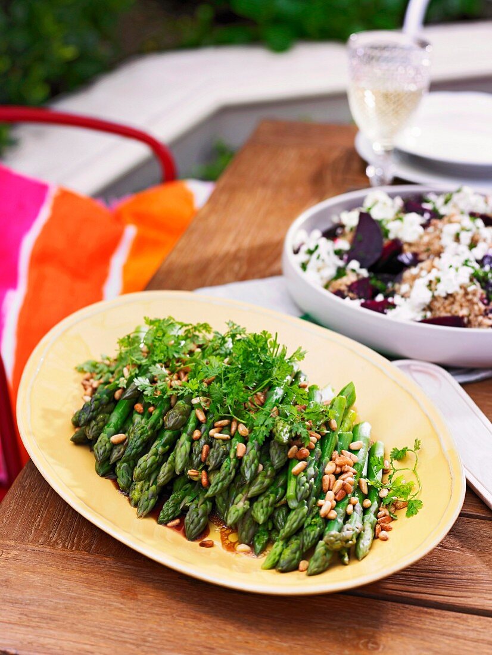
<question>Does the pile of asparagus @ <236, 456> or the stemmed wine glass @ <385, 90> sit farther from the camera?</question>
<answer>the stemmed wine glass</answer>
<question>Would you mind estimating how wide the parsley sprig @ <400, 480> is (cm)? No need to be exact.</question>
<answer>Probably around 4 centimeters.</answer>
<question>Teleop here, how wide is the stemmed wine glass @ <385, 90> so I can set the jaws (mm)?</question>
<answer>Best guess: 87 millimeters.</answer>
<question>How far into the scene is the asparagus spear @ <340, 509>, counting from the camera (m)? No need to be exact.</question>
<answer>Close to 0.75 meters.</answer>
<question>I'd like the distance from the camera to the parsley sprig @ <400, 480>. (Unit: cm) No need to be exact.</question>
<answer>Maybe 76 centimeters.</answer>
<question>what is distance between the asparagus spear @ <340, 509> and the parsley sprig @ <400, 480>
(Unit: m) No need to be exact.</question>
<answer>Best guess: 0.05 meters.</answer>
